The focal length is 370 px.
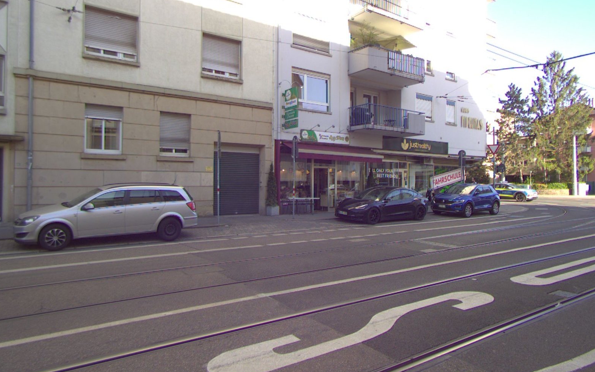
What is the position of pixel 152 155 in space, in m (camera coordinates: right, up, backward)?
(-5.35, 1.09, -13.62)

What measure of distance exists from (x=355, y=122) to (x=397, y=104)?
14.7 feet

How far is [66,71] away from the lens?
39.5ft

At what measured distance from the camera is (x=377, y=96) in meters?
22.1

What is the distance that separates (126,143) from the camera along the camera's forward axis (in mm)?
13100

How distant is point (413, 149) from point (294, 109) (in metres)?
9.50

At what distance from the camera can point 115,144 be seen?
13415 millimetres

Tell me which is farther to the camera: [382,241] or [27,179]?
[27,179]

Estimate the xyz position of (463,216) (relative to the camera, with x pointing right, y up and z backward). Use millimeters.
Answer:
(7319, -1282, -16737)

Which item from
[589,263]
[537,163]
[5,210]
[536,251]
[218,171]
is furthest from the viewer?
[537,163]

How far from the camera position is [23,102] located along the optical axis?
37.3 feet

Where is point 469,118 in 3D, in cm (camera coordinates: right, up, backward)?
(1164, 439, -2546)

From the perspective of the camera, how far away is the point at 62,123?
1197 cm

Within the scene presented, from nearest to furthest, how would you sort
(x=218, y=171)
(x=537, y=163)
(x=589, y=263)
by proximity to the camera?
(x=589, y=263) → (x=218, y=171) → (x=537, y=163)

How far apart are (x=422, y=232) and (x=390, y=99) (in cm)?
1289

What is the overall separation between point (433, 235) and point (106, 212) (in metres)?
8.60

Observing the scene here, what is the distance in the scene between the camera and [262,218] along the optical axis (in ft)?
46.7

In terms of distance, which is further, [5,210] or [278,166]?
[278,166]

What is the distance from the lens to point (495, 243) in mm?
8882

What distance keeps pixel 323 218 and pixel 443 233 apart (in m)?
5.52

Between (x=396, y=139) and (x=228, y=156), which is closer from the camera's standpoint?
(x=228, y=156)

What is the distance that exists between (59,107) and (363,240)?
1047 cm

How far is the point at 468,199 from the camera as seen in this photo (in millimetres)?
18261
